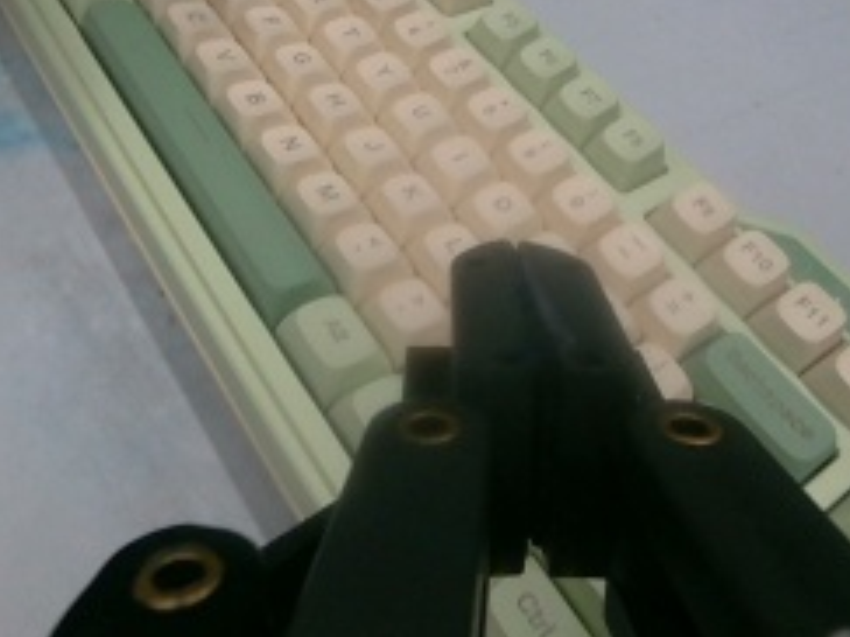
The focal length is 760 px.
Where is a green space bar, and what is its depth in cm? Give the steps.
Location: (281, 278)
Edges: (171, 175), (229, 136)
Span in the image = sqrt((229 - 171)^2 + (175 - 136)^2) = 70 px
Real span ≈ 1.7 cm
Depth = focal length * real span / span in the image = 760 * 1.7 / 70 = 18.5 cm
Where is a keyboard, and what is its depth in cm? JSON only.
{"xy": [337, 117], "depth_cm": 20.4}
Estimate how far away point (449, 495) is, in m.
0.06
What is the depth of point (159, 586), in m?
0.06
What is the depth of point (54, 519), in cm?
15.8
